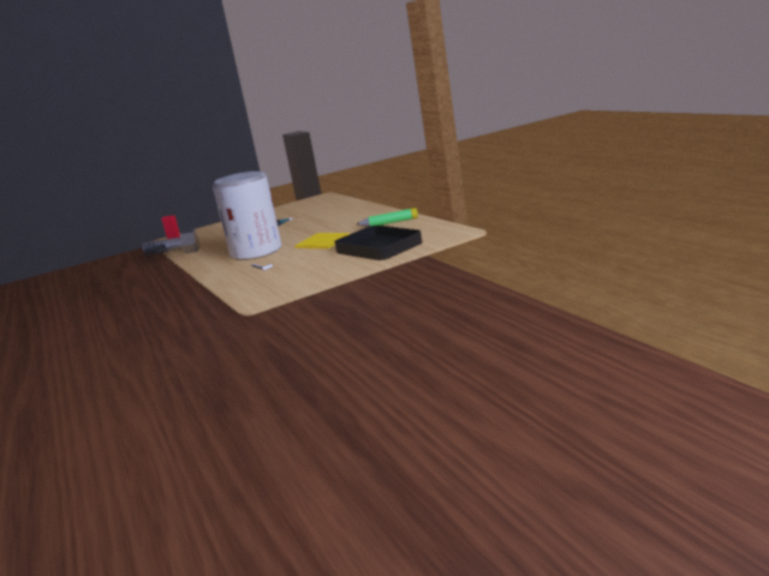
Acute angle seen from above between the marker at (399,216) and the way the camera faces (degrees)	88
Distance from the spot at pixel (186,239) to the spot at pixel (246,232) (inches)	5.7
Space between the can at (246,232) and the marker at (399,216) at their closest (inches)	4.4
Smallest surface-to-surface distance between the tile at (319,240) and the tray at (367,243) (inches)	0.9
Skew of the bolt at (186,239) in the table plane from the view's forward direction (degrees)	90
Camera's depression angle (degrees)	20
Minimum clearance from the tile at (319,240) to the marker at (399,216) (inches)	1.2
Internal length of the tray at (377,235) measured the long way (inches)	3.8
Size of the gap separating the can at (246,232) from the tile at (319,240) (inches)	0.8
